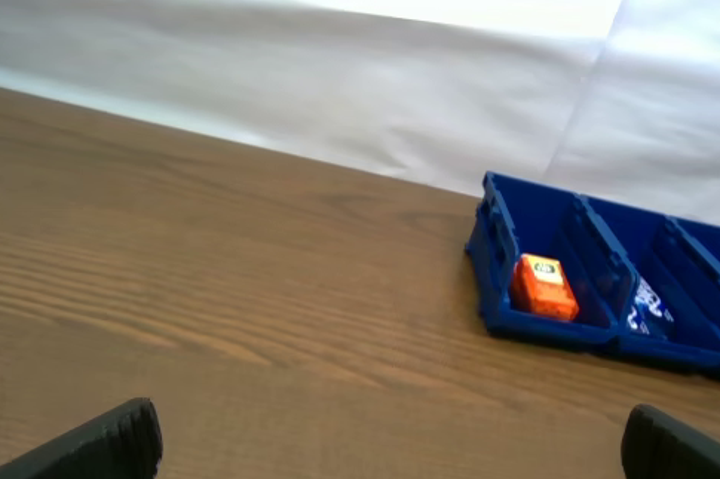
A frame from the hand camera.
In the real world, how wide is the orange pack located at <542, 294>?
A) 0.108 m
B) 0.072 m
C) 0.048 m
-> C
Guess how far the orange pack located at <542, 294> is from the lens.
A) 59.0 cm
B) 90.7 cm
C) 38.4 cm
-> C
